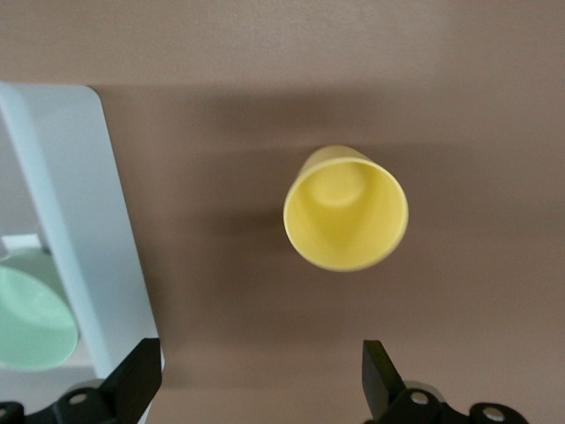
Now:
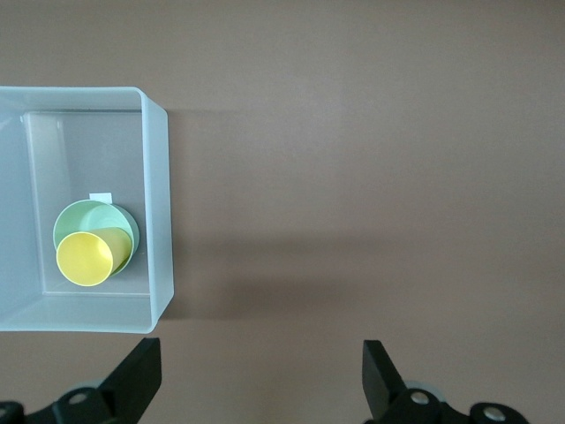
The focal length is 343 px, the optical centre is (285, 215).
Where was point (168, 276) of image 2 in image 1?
hidden
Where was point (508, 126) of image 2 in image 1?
out of view
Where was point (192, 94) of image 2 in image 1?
[139, 55]
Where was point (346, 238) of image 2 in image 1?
[426, 293]
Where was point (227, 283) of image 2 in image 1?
[240, 350]
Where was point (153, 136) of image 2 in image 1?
[62, 174]
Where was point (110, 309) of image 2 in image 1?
hidden
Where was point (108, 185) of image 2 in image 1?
[29, 223]
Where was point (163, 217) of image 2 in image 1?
[124, 286]
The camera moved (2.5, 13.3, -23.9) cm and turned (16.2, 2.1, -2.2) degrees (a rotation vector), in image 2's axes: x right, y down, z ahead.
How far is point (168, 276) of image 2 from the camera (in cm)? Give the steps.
Match in image 1: hidden, so can't triangulate
Depth by eye ≈ 52.6 cm
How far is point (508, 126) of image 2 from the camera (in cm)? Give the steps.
Match in image 1: out of view, so can't triangulate
Depth by eye ≈ 50.9 cm
